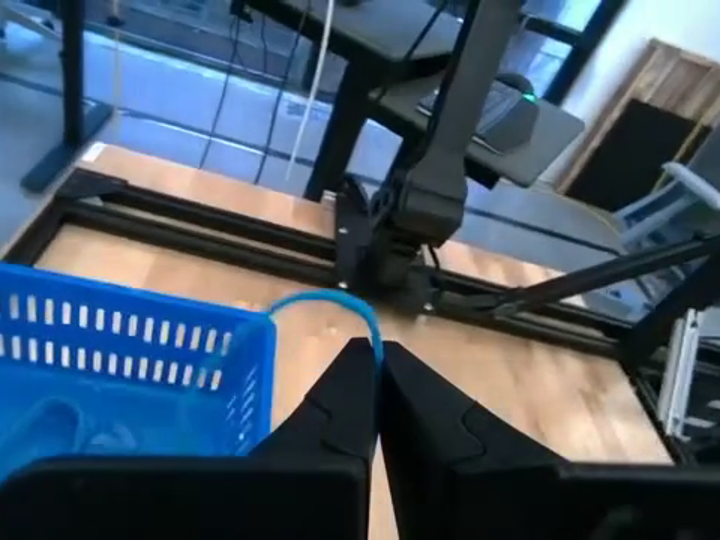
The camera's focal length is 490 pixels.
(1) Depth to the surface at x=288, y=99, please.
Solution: About 239.2 cm
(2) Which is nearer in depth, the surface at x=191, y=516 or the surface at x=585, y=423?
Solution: The surface at x=191, y=516
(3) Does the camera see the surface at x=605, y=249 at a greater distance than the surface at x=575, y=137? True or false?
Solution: True
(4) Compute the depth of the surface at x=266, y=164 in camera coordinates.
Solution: About 190.7 cm
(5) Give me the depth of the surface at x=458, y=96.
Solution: About 45.4 cm
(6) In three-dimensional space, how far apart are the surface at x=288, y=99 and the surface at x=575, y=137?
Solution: About 167.1 cm
